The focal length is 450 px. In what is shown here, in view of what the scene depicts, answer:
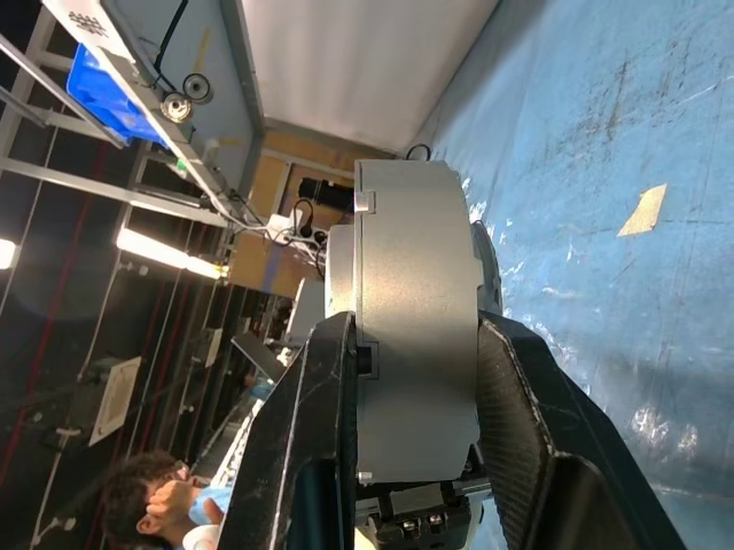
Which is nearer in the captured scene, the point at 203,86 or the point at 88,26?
the point at 88,26

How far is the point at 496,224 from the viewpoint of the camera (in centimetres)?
44.1

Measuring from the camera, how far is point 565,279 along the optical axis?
11.38 inches

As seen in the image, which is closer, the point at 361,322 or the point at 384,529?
the point at 361,322

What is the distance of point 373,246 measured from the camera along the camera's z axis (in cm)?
9.6

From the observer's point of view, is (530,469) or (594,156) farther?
(594,156)

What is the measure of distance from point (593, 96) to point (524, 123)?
121mm

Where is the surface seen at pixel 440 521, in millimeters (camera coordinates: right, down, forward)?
(29, 90, 167)

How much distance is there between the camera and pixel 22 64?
71.4 cm

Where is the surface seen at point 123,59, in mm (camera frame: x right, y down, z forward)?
(-224, -206, 420)

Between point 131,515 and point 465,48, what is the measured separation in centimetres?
121.8

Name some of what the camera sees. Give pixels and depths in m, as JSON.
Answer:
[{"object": "grey drum", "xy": [413, 344], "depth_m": 0.091}]

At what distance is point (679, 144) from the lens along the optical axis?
22.1 cm

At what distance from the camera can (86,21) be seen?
14.45 inches

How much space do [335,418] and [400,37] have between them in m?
0.96

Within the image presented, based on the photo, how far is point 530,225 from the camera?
36.3 centimetres

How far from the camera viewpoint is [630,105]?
27.0 cm

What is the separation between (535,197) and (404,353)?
1.038 ft
